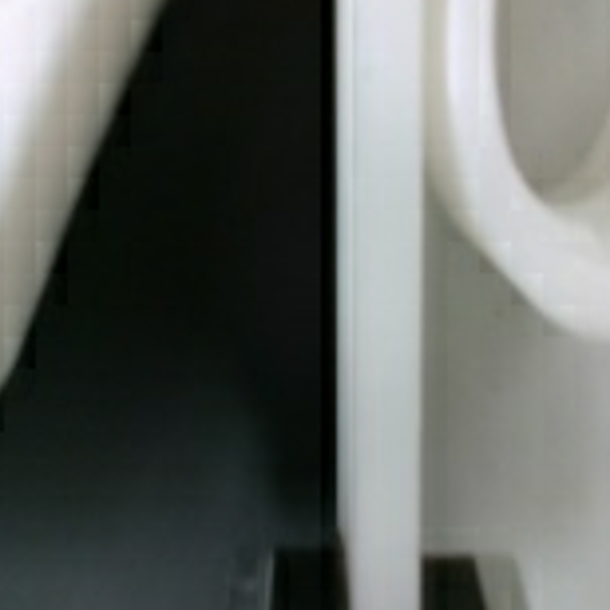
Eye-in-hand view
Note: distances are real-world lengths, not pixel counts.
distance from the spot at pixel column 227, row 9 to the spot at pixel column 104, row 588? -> The spot at pixel column 227, row 9 and the spot at pixel column 104, row 588 sit about 59 mm from each other.
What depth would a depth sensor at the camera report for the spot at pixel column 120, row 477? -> The camera sees the spot at pixel column 120, row 477 at a depth of 108 mm.
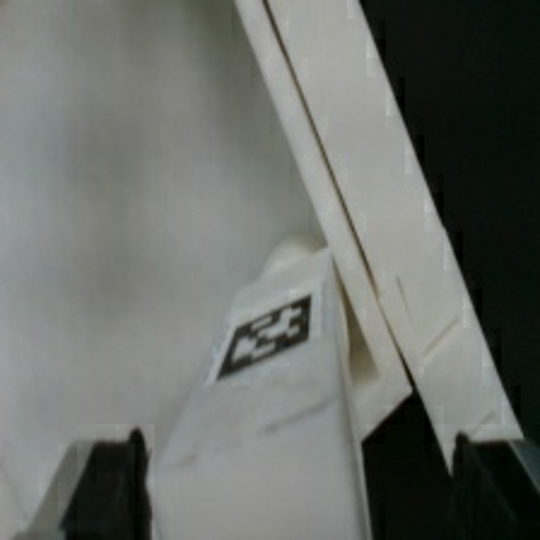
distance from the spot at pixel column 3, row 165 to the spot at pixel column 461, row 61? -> The spot at pixel column 3, row 165 and the spot at pixel column 461, row 61 sit about 174 mm from each other.
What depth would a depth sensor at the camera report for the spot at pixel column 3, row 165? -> The camera sees the spot at pixel column 3, row 165 at a depth of 153 mm.
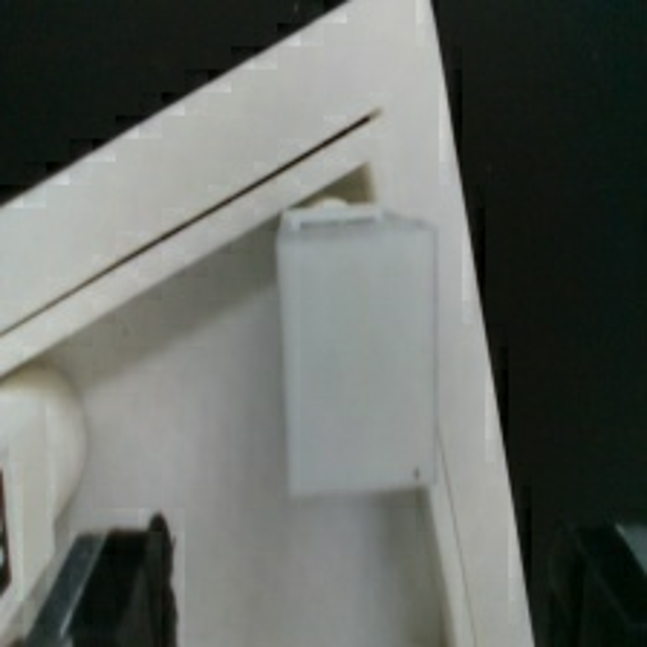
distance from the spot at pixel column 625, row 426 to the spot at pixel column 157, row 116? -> The spot at pixel column 625, row 426 and the spot at pixel column 157, row 116 sit about 195 mm from each other.
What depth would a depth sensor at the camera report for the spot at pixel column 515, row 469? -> The camera sees the spot at pixel column 515, row 469 at a depth of 192 mm.
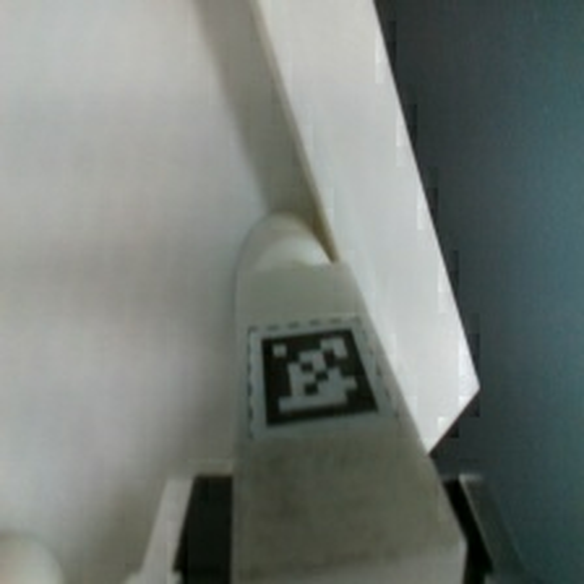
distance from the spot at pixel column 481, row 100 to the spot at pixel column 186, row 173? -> The spot at pixel column 481, row 100 and the spot at pixel column 186, row 173 sit about 106 mm from each other.
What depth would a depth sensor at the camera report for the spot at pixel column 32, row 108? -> The camera sees the spot at pixel column 32, row 108 at a depth of 127 mm.
